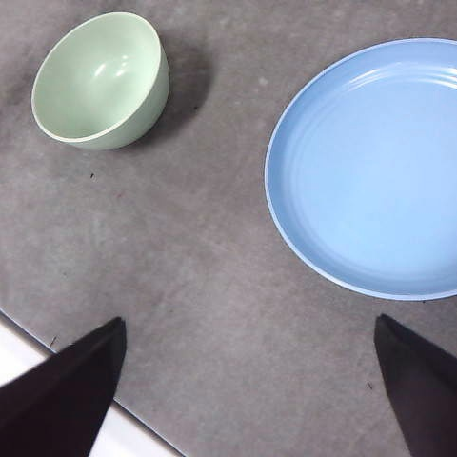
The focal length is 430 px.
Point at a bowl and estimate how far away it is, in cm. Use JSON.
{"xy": [99, 81], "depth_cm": 43.6}
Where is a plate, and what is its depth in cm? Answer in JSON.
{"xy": [409, 167], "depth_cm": 32.5}
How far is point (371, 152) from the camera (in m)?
0.338
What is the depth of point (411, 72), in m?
0.349
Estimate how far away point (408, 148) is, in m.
0.330
